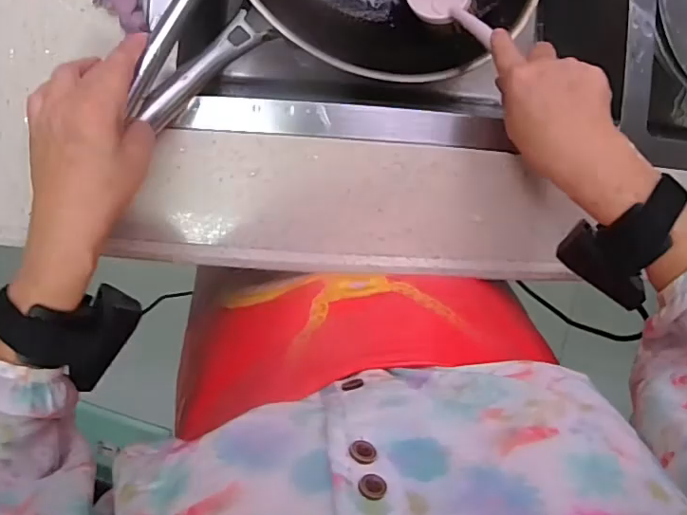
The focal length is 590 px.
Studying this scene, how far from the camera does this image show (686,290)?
1.000 feet

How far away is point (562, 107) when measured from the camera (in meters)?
0.349

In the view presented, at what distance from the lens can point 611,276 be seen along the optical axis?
1.215 feet

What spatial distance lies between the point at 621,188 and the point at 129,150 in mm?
297

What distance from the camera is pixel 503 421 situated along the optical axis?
0.753ft

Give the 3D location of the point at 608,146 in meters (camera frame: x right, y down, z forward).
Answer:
(0.168, -0.066, 0.335)

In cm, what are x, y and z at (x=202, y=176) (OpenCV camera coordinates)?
(-10.4, -5.9, 42.1)

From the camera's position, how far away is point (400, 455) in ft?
0.725

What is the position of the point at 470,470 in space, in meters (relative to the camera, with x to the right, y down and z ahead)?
(0.050, 0.084, 0.214)

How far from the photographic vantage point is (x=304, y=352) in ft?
1.106

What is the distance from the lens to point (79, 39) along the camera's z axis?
1.246 feet

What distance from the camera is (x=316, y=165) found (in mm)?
425

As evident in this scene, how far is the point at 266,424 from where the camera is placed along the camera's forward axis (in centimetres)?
24.0
